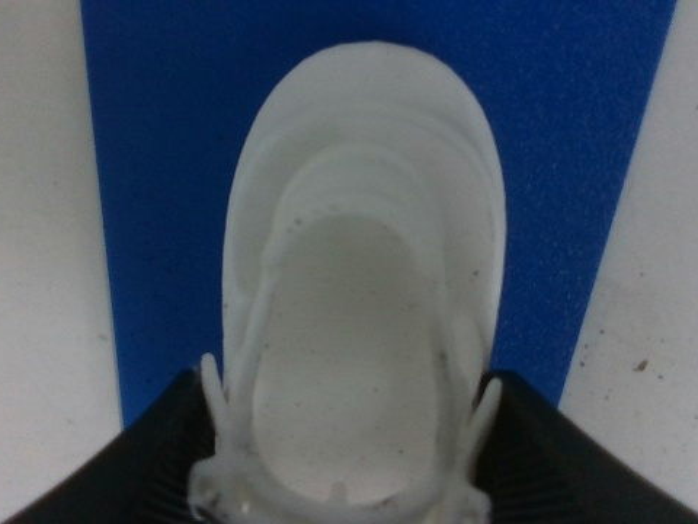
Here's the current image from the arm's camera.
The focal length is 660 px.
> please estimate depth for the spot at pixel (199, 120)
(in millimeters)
127mm
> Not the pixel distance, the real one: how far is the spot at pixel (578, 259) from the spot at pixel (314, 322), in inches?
2.1in
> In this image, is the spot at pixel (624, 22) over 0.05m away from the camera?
yes
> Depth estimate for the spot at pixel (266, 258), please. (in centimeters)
13.1cm
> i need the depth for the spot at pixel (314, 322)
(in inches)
5.3in
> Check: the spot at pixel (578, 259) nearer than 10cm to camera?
no
